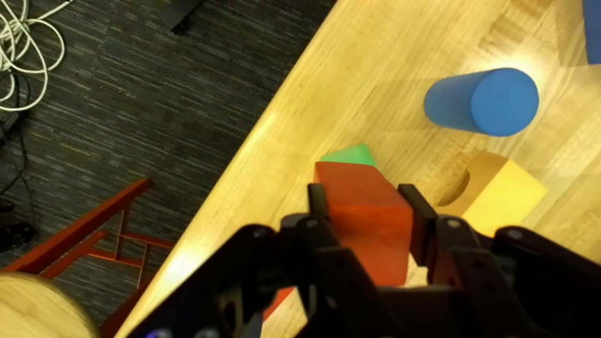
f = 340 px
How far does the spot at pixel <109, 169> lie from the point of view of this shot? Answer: 1230 mm
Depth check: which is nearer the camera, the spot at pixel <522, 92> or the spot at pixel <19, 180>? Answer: The spot at pixel <522, 92>
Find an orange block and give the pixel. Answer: <369, 216>
